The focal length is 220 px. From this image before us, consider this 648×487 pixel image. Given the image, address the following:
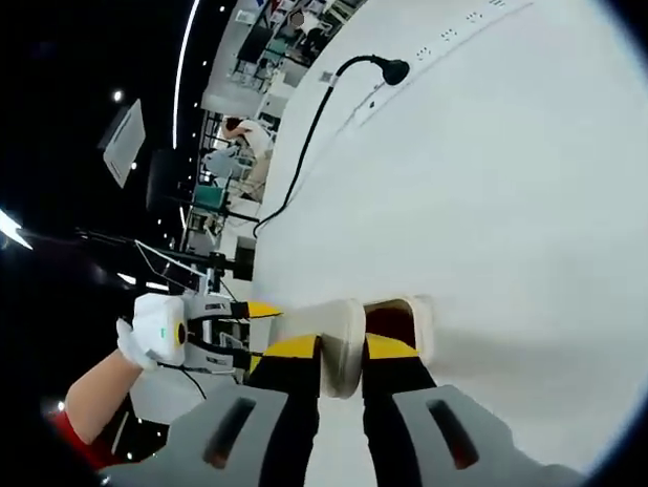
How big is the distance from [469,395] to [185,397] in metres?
3.89

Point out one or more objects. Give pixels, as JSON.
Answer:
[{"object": "cable", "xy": [305, 149]}, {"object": "case", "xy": [344, 312]}]

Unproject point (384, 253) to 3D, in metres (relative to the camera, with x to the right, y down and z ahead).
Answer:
(0.056, 0.009, 0.201)

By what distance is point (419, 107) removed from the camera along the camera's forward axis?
184 millimetres

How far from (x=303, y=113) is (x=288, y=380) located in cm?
63.8

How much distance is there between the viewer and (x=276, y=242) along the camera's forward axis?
0.49m

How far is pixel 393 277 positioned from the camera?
18.5 centimetres

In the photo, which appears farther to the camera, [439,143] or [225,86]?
[225,86]

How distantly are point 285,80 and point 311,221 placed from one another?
13.032 feet

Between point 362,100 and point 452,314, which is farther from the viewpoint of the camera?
point 362,100

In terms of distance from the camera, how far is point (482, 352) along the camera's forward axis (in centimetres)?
10.2

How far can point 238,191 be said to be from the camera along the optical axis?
7.188 feet

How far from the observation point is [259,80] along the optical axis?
4.39m

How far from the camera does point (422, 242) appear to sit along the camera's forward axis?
16.6 centimetres

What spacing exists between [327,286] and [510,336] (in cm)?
21.2

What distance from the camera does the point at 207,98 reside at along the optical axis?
4.45m

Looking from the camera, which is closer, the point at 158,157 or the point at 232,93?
the point at 158,157

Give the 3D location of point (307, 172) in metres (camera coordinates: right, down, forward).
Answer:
(-0.032, -0.136, 0.410)
